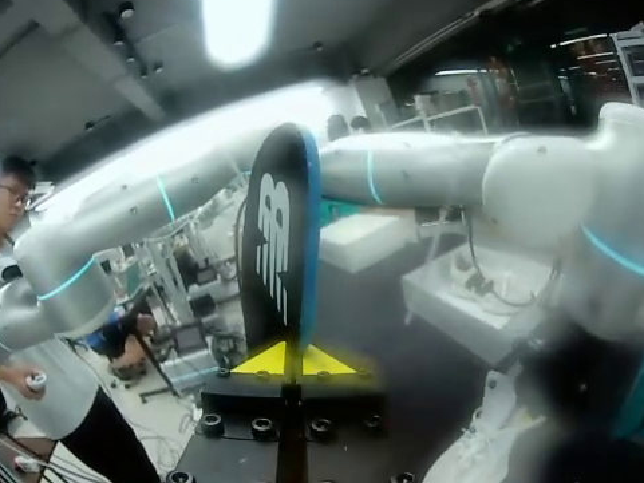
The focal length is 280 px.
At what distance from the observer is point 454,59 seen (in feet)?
11.114

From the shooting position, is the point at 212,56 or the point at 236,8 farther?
the point at 212,56

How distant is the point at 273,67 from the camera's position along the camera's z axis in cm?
406.3

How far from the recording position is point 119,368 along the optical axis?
6.253ft

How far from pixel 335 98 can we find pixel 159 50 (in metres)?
2.996

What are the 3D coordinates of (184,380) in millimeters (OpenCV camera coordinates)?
(-984, 1027, 1706)

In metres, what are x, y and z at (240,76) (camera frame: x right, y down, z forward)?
(-1.299, -2.728, 3.962)

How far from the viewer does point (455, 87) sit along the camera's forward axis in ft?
11.898

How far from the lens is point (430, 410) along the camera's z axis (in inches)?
17.67

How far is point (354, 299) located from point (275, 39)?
3979mm

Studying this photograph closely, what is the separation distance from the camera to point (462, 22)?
2.538 m

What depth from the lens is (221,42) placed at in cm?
154.9

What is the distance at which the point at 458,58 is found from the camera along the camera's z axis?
10.883 feet

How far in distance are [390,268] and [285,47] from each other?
13.558 ft

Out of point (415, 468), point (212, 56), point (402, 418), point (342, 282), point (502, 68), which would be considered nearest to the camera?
point (415, 468)

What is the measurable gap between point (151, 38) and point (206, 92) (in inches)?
70.15

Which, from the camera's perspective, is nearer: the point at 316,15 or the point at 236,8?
the point at 236,8
